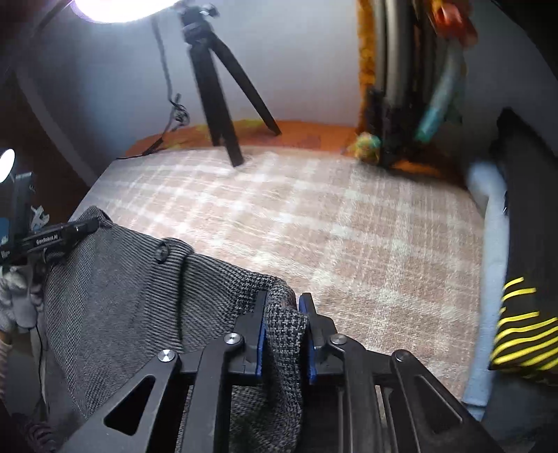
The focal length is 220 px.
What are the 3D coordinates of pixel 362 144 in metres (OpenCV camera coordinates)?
(0.068, -0.081, 0.156)

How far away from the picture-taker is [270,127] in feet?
0.759

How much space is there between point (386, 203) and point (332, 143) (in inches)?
3.73

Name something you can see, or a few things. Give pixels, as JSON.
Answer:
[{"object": "pants", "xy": [122, 289]}, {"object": "button", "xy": [161, 251]}]

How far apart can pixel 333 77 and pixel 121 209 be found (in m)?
0.312

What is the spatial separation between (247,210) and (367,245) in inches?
3.84

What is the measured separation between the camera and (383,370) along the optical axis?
62 mm

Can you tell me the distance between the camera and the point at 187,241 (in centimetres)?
17.1

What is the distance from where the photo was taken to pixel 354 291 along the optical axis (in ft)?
0.394

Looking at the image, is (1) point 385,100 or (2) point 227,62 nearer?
(1) point 385,100

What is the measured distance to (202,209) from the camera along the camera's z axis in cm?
18.8

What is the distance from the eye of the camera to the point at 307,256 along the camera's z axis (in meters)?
0.139

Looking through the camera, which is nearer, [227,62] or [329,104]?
[227,62]

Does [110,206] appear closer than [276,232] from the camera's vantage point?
No

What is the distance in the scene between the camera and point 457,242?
4.58 inches

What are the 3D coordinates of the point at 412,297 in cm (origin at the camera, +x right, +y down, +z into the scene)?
(8.0, 3.4, 10.8)

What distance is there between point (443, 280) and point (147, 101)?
0.485 meters

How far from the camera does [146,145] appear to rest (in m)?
0.354
